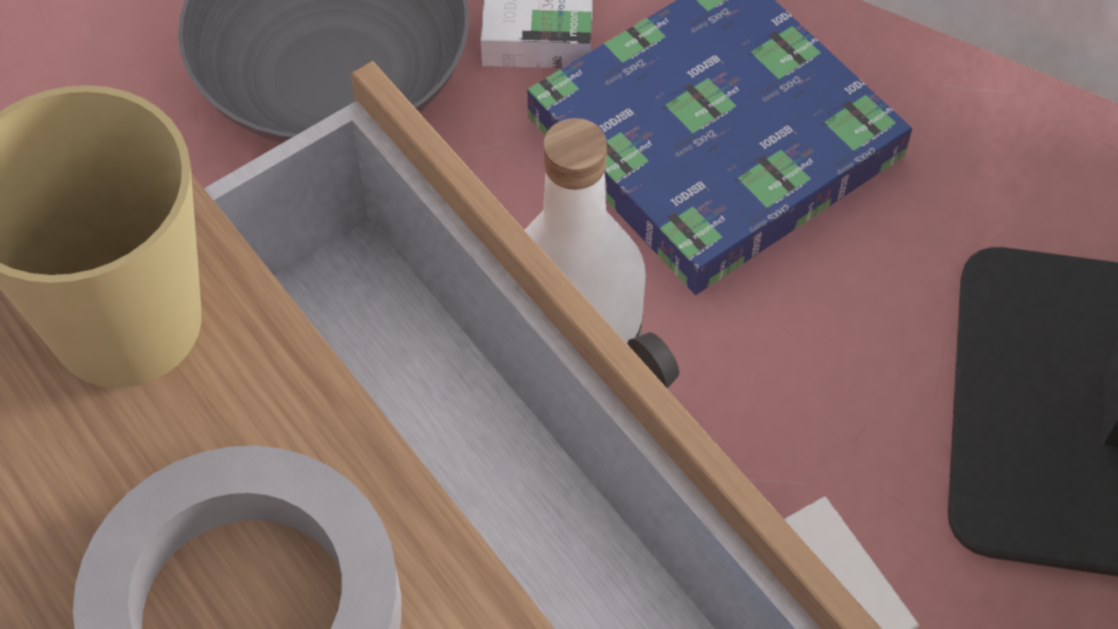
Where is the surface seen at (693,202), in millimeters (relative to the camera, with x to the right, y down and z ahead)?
(87, -73, 1165)

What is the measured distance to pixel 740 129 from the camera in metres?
1.195

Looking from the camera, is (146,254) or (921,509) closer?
(146,254)

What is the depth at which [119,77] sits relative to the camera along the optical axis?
1.261 meters

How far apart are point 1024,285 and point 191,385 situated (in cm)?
63.4

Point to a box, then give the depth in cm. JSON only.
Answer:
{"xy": [722, 129], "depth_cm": 119.5}

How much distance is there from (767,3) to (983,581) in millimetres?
432

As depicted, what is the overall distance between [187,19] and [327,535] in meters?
0.652

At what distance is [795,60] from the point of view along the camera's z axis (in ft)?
4.021

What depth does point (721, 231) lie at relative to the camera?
115.3 cm

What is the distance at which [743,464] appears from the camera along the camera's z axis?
1104mm

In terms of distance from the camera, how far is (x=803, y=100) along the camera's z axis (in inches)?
47.55

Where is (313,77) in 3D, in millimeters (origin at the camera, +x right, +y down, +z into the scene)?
(-172, -166, 1256)

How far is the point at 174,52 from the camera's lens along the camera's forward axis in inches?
50.09

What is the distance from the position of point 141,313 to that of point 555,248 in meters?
0.292

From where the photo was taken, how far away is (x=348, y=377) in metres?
0.713

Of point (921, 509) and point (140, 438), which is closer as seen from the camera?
point (140, 438)
